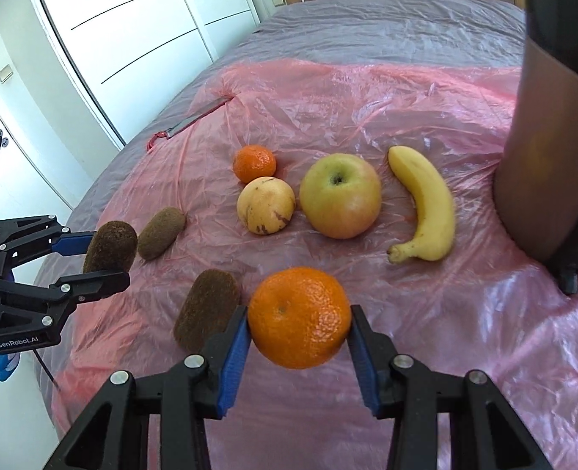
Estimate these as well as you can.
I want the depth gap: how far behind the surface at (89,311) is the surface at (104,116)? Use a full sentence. The surface at (104,116) is more remote from the camera than the surface at (89,311) by 48.0 centimetres.
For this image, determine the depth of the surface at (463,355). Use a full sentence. The z-distance from the camera to the surface at (463,355) is 11.6 centimetres.
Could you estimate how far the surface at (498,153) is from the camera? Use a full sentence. The distance between the lens and the surface at (498,153) is 19.2 centimetres.
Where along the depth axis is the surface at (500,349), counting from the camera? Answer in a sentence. The distance from the camera to the surface at (500,349) comes out to 10.7 centimetres.
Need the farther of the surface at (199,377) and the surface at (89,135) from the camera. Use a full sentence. In this photo, of the surface at (199,377) and the surface at (89,135), the more distant one is the surface at (89,135).
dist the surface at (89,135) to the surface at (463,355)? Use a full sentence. The surface at (89,135) and the surface at (463,355) sit about 125.0 centimetres from each other.
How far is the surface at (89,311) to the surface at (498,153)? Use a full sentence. The distance separating the surface at (89,311) and the surface at (498,153) is roughly 48.9 centimetres.
